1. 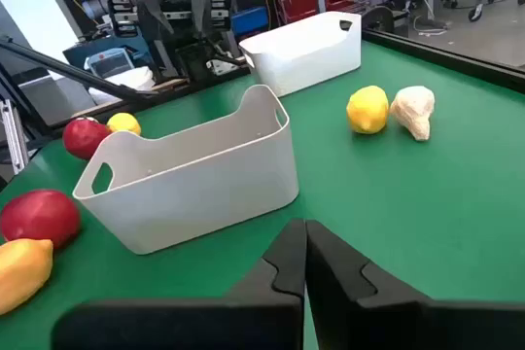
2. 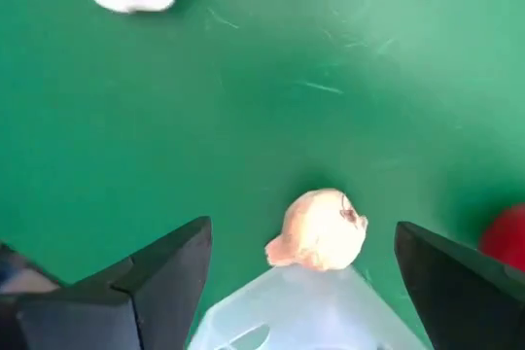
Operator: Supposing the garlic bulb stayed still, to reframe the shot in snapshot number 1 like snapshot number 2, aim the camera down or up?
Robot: Up
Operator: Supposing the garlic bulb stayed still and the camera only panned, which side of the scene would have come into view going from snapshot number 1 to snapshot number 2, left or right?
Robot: Right
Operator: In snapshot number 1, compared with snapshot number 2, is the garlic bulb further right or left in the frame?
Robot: Right
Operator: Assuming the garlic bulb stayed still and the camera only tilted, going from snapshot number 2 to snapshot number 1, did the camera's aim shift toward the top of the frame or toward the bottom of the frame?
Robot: Toward the bottom of the frame
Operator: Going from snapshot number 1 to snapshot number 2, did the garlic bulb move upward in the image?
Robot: No
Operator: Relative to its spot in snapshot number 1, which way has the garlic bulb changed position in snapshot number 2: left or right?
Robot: Left
